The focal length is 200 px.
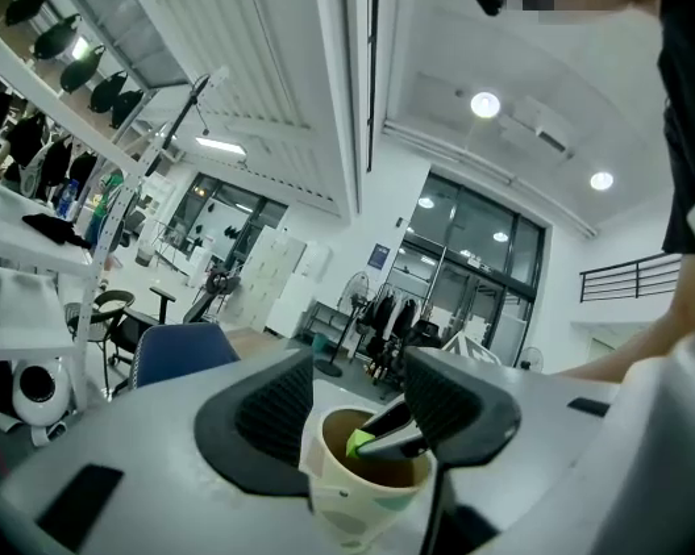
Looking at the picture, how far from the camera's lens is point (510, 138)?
2.733 metres

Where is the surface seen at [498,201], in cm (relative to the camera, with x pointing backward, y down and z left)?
(-387.1, -178.4, -368.9)

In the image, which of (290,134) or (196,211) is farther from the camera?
(196,211)

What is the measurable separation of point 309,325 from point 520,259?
4.996 metres

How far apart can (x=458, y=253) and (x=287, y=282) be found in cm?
345.9

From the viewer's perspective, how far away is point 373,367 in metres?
3.016

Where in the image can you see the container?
(348,513)

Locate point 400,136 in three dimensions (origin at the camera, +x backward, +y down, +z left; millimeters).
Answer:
(-3661, -3141, -1168)

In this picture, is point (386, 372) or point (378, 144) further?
point (378, 144)

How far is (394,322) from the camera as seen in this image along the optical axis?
10.902 feet

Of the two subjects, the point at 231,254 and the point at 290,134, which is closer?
the point at 290,134

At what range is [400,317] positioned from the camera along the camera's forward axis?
136.06 inches

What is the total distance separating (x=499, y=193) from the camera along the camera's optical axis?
361.3 centimetres

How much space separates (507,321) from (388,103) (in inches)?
212.74

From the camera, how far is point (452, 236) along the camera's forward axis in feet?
12.977

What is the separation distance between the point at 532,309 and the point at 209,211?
8.195 meters

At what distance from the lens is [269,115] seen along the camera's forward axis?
1.920m

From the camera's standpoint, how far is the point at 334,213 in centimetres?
381.4
